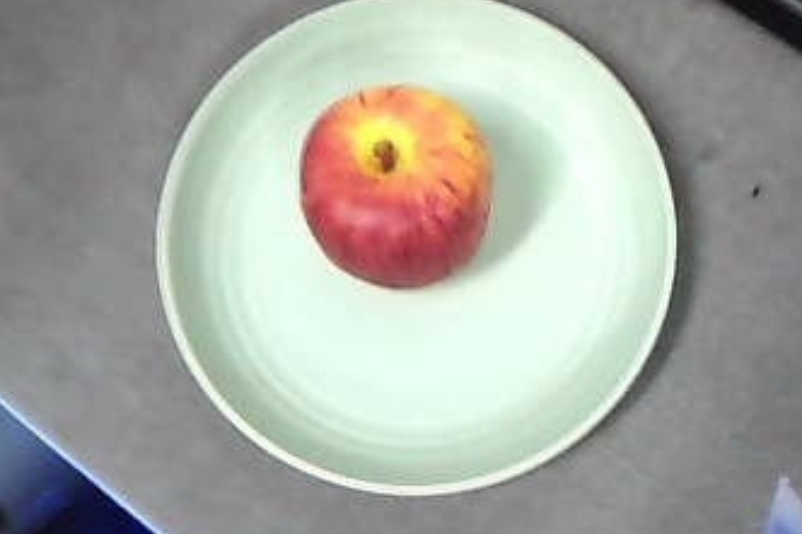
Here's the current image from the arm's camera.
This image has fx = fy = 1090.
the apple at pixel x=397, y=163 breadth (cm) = 6.8
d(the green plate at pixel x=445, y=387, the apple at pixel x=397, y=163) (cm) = 9.4
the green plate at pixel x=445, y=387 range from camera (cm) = 42.4
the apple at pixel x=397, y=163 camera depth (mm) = 379
